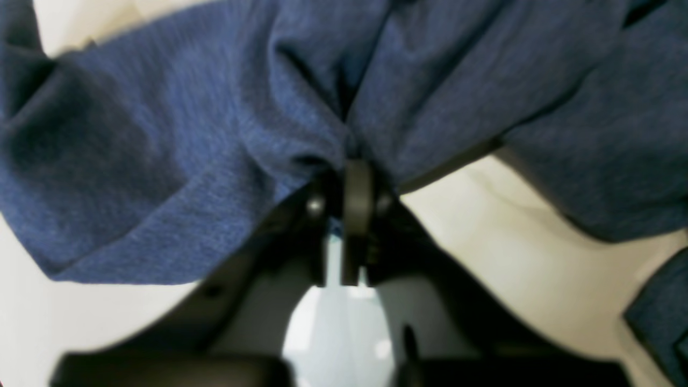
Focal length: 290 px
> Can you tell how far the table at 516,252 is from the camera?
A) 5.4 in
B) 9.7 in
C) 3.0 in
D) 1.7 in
A)
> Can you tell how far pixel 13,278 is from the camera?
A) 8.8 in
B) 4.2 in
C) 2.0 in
A)
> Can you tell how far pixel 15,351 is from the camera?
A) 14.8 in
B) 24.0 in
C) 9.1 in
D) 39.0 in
C)
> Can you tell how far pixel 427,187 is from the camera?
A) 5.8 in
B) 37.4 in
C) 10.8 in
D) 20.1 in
A)
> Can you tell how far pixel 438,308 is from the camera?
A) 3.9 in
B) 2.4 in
B)
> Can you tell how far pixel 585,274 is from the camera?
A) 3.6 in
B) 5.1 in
B)
